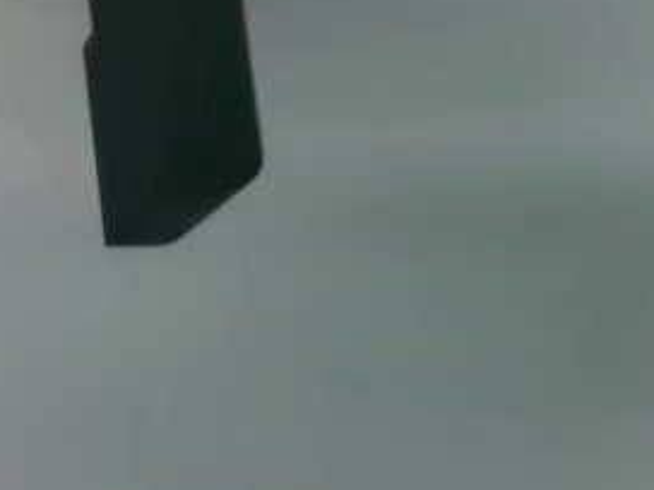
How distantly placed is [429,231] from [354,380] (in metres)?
0.035

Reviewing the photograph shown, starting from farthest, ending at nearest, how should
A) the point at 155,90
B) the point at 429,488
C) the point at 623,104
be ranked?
the point at 623,104, the point at 429,488, the point at 155,90

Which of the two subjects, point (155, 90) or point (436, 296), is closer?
point (155, 90)

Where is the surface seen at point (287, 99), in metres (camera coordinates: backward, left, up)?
(-0.285, 0.008, 0.028)

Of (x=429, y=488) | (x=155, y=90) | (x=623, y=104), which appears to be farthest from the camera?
(x=623, y=104)

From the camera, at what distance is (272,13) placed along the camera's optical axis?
297 mm

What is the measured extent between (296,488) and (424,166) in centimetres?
7.2

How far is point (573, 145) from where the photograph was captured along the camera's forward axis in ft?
0.936

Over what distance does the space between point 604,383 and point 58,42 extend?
4.86 inches

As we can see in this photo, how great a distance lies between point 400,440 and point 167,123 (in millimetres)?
133

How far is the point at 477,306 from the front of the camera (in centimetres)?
26.4

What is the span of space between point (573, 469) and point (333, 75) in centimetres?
9.3

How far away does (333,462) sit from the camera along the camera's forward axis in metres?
0.245

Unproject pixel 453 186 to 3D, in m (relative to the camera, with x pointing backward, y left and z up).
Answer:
(-0.278, -0.024, 0.011)

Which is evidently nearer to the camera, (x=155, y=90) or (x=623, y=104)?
(x=155, y=90)

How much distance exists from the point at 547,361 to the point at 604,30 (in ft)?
0.265

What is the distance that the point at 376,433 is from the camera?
0.814 feet

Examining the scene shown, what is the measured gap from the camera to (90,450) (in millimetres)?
242

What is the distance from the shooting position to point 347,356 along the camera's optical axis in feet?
0.839

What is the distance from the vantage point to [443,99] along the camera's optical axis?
11.38 inches

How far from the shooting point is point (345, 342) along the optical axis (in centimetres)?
25.7

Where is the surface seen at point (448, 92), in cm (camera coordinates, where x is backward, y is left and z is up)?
(-29.0, -2.4, 3.0)
